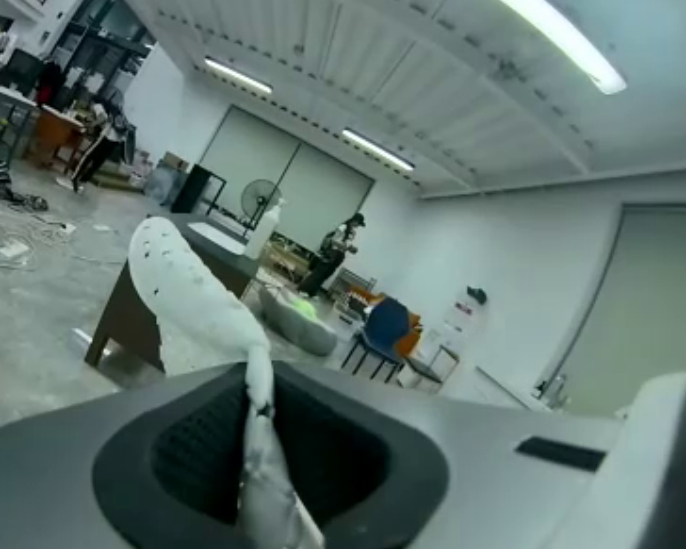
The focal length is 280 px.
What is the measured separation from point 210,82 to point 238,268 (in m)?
4.89

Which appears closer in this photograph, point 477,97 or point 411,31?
point 411,31

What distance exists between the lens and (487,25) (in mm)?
1567

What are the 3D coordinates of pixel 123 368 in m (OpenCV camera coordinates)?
(-0.975, 0.487, 1.051)

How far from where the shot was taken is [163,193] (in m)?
4.36

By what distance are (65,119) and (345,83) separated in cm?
365.0

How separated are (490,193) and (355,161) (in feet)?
7.31

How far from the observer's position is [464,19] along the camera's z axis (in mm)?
1599

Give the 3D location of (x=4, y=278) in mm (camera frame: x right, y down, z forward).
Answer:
(-1650, 106, 792)

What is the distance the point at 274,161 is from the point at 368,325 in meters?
3.25

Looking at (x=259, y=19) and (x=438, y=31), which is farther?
(x=259, y=19)

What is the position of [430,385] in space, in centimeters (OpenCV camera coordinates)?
(94.3, 116.4, 304.1)

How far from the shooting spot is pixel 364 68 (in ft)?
9.06

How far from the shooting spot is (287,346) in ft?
8.34

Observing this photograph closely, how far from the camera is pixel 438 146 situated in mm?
3878

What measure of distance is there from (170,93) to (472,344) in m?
6.05

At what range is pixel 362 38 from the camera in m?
2.24

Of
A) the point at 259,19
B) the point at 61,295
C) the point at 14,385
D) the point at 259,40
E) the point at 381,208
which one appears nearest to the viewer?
the point at 14,385

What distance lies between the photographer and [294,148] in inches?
176.90

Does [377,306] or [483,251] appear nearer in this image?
[377,306]

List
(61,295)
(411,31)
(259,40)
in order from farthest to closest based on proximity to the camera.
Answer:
(259,40) > (411,31) > (61,295)

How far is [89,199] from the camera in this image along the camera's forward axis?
2437mm

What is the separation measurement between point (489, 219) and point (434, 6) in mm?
2821
